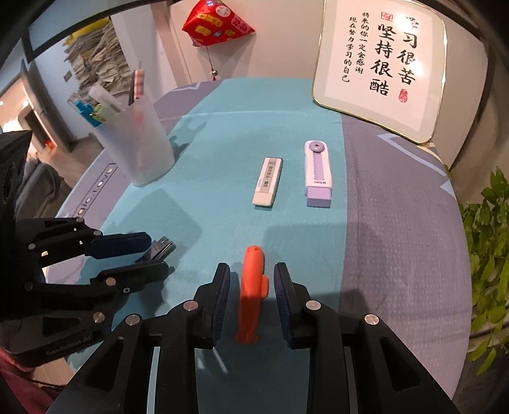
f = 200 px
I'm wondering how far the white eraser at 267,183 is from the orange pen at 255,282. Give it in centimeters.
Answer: 8.5 cm.
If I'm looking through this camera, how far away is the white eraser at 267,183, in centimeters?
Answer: 16.7 cm.
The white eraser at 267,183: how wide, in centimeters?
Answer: 1.8 cm.
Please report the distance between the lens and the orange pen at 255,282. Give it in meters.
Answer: 0.121 m.
